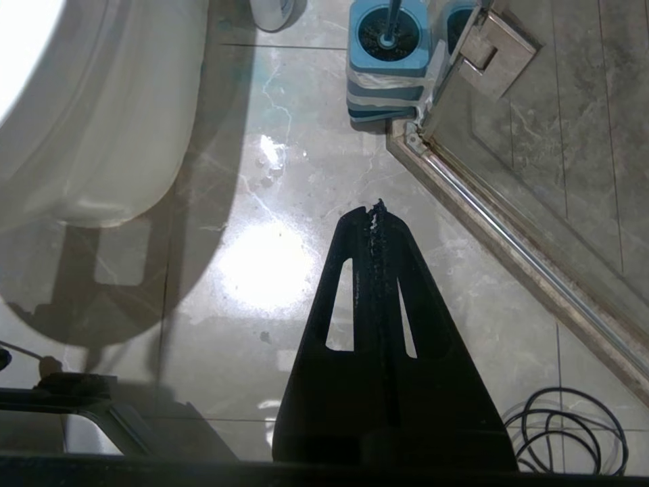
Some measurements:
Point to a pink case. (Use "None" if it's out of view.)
None

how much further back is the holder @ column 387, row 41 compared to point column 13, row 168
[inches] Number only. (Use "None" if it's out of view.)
10.8

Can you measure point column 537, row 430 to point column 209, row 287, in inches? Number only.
19.7

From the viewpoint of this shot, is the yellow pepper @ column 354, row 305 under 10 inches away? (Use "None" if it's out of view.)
None

